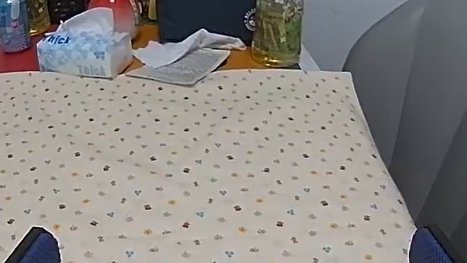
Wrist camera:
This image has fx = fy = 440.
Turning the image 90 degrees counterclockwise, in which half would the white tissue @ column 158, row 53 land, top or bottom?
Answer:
Bottom
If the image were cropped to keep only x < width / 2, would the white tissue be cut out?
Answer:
No
